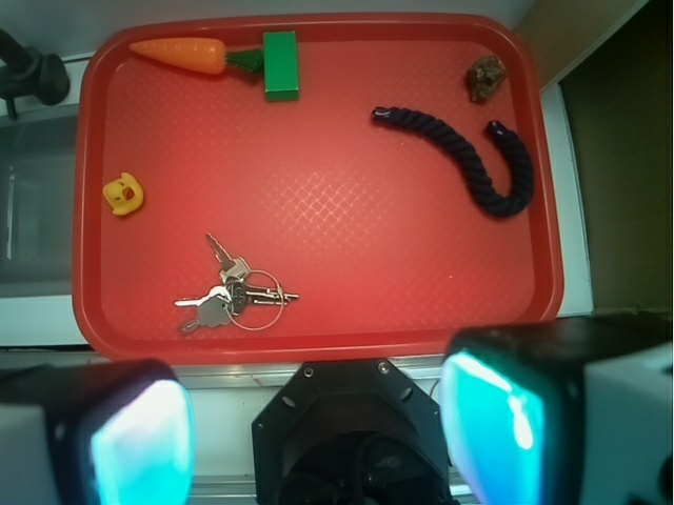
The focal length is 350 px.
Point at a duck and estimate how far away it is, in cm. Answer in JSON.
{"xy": [123, 195], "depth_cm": 28.0}
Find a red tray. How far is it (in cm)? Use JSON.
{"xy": [316, 341], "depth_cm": 27.8}
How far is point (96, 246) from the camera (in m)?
0.285
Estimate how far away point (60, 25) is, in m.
0.279
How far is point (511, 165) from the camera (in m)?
0.298
